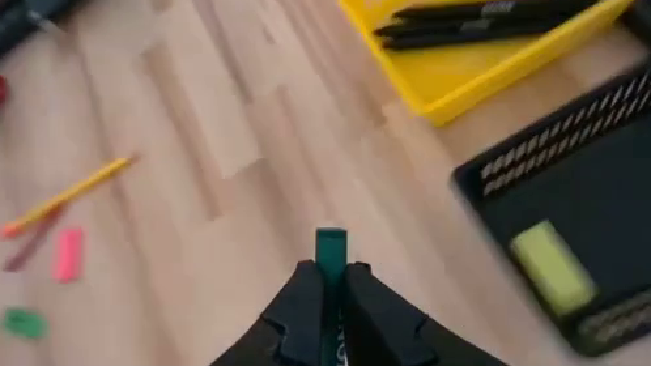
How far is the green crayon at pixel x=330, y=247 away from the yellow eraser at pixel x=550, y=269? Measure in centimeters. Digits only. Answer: 20.0
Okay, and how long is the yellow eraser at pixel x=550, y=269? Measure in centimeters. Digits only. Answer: 5.2
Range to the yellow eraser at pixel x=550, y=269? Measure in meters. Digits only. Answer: 0.242
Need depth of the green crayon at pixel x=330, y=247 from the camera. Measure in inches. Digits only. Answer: 4.0
